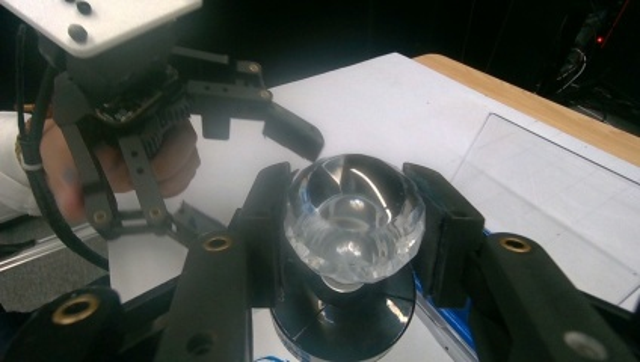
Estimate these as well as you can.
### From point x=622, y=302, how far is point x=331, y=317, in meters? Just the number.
0.263

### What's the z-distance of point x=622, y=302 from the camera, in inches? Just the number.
9.2

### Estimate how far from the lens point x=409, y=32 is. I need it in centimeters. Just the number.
144.8

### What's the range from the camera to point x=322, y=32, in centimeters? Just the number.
122.7

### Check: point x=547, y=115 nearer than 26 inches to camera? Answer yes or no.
Yes.

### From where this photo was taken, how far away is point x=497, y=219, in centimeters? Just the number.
29.6

